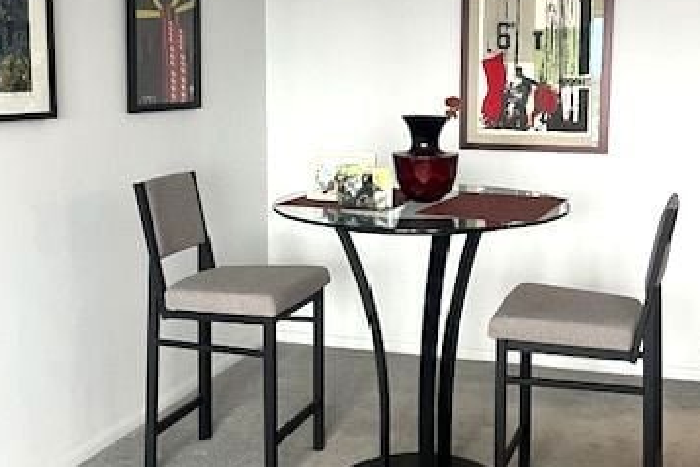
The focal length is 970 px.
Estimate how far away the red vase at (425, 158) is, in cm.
293.6
